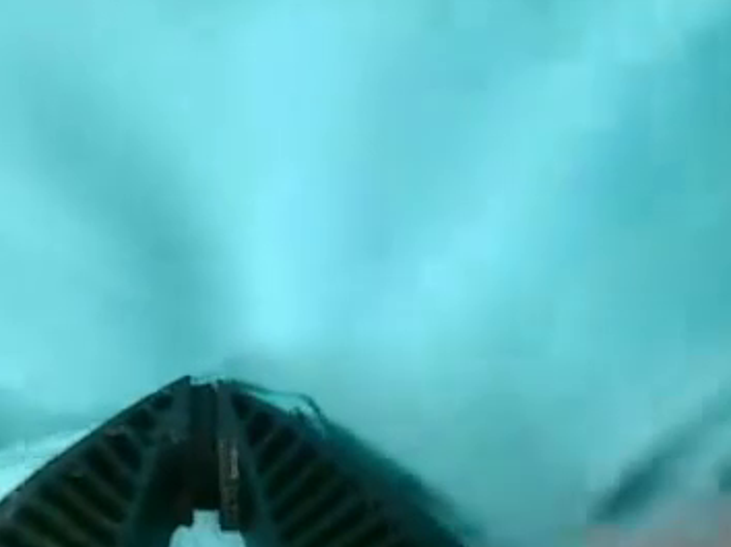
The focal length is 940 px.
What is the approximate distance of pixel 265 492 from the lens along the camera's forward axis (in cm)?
10.5

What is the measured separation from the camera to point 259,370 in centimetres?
13.4

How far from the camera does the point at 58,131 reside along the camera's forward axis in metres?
0.120

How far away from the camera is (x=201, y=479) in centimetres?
12.0

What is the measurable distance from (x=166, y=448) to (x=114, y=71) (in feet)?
0.154

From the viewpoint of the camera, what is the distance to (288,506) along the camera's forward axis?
0.337ft

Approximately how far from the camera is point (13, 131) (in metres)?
0.121

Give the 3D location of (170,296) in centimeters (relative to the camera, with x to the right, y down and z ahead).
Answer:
(-2.8, 0.3, 13.1)

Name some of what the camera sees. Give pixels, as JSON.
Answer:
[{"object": "teal shirt", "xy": [310, 110]}]

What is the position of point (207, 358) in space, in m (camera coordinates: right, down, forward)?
(-0.023, 0.012, 0.135)

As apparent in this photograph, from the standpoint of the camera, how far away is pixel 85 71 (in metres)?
0.115

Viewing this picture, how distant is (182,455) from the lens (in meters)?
0.116

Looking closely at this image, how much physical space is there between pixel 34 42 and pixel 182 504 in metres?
0.061
